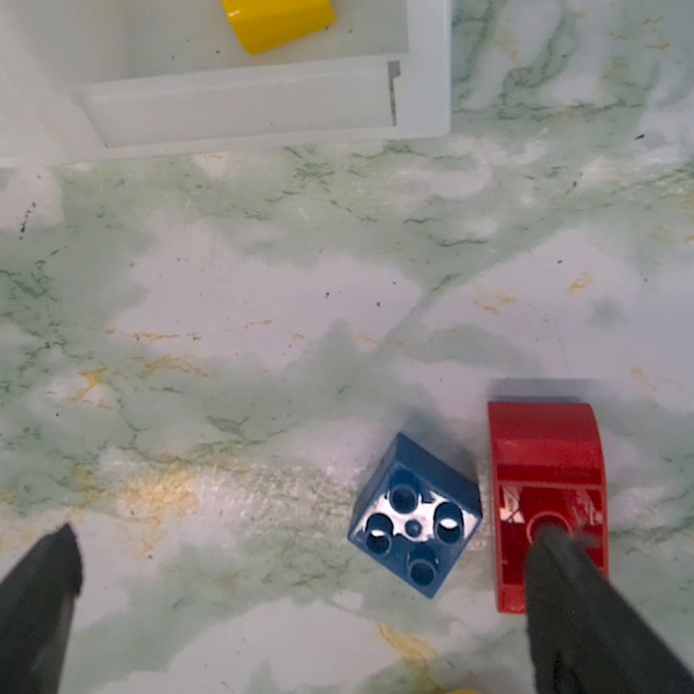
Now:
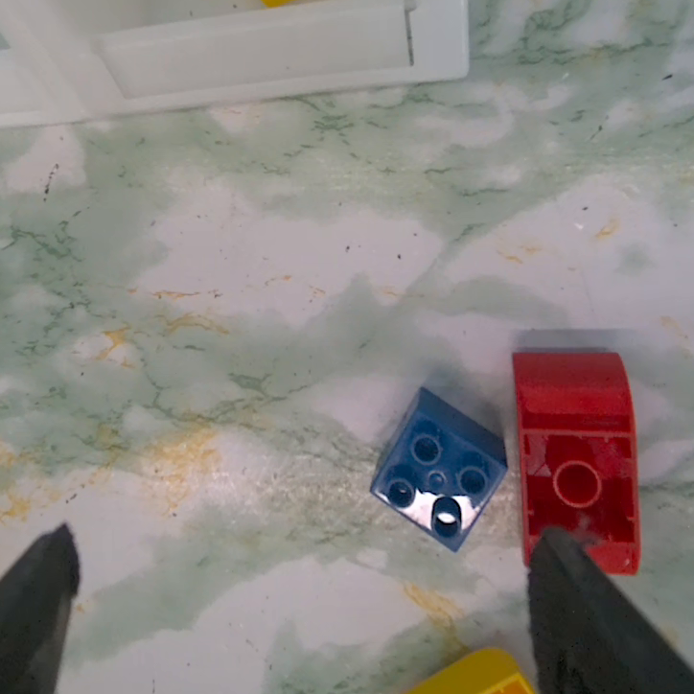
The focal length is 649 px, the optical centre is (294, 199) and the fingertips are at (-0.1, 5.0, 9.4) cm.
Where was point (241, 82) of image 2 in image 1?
[224, 136]
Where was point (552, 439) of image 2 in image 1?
[525, 486]
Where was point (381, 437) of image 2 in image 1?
[358, 482]
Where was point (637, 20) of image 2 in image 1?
[611, 81]
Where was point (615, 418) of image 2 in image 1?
[586, 466]
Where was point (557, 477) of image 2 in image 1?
[529, 525]
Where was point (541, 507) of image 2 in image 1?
[514, 554]
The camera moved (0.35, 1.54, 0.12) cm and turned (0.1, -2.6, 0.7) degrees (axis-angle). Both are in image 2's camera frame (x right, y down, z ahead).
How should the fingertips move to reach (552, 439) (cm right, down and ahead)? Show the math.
Same point in image 1: (525, 486)
Lens distortion: small
Corrected for the turn = (525, 486) rotated by (-0.1, 2.6, -0.7) degrees = (563, 489)
Parallax in y = 489 − 439 = 50 px
Pixels from centre = 489 − 199 = 290 px
Depth = (focal length × move down − pixels from centre × move ahead) / parallax = (649 × 1.54 − 290 × 0.12) / 50 = (999.46 − 34.8) / 50 = 964.66 / 50 = 19.3 cm
Right of the camera ≈ 7.6 cm
Down from the camera ≈ 6.7 cm
From the fingertips = (right, down, depth) − fingertips = (7.6, 6.7, 19.3) − (-0.1, 5.0, 9.4) = (7.7, 1.7, 9.9) cm
Between the fingers? no
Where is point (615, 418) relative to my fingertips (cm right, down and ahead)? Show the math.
Same point in image 1: (586, 466)
Lens distortion: small
Corrected for the turn = (586, 466) rotated by (-0.1, 2.6, -0.7) degrees = (626, 469)
Parallax in y = 469 − 418 = 51 px
Pixels from centre = 469 − 199 = 270 px
Depth = (focal length × move down − pixels from centre × move ahead) / parallax = (649 × 1.54 − 270 × 0.12) / 51 = (999.46 − 32.4) / 51 = 967.06 / 51 = 19.0 cm
Right of the camera ≈ 9.4 cm
Down from the camera ≈ 6.0 cm
From the fingertips = (right, down, depth) − fingertips = (9.4, 6.0, 19.0) − (-0.1, 5.0, 9.4) = (9.5, 1.0, 9.6) cm
Between the fingers? no
